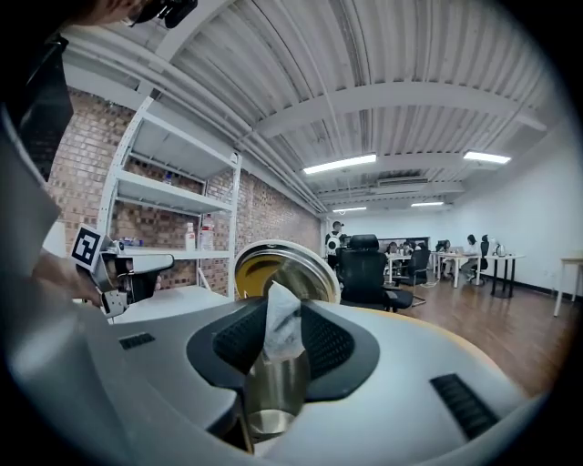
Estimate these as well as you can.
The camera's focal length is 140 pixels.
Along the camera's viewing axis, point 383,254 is 133.0 cm out.
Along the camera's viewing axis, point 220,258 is 173.4 cm out.
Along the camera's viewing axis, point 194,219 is 142.5 cm out.
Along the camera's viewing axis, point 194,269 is 136.5 cm out.
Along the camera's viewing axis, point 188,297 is 97.5 cm out.
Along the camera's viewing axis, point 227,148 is 174.7 cm out.
